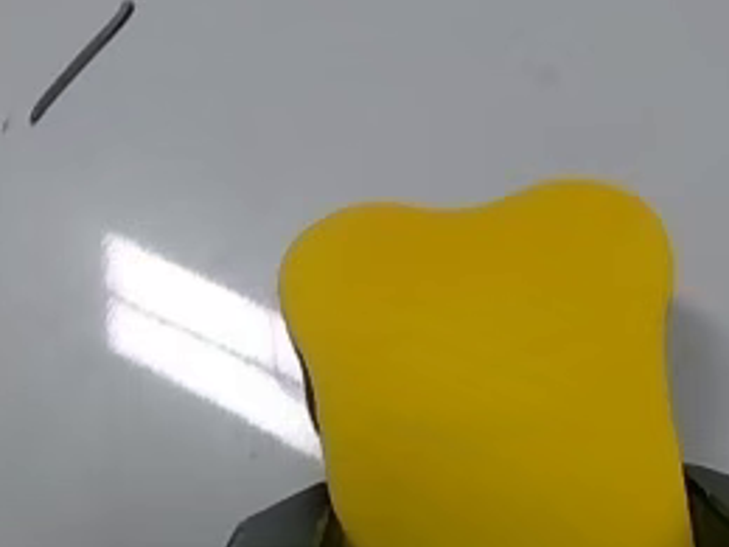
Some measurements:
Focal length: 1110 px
From the camera, how far is the spot at column 23, row 352? Answer in a sentence. -> The z-distance from the camera to the spot at column 23, row 352 is 15.0 cm.
From the camera, how far is the spot at column 528, row 315? Answer in a sentence. -> The z-distance from the camera to the spot at column 528, row 315 is 10.1 cm.
From the camera, how far is the spot at column 413, row 71? Answer in a sentence. -> The z-distance from the camera to the spot at column 413, row 71 is 15.7 cm.
From the camera, how far is the spot at column 127, row 43? Answer in a sentence. -> The z-distance from the camera to the spot at column 127, row 43 is 16.9 cm.
From the camera, how far is the spot at column 461, row 385? Answer in a sentence. -> The z-distance from the camera to the spot at column 461, row 385 is 9.7 cm.
From the camera, how far is the spot at column 49, row 23? Answer in a sentence. -> The z-distance from the camera to the spot at column 49, row 23 is 17.3 cm.
camera to the spot at column 553, row 408 distance pls
Answer in a sentence. -> From where the picture was taken, the spot at column 553, row 408 is about 9.5 cm away.
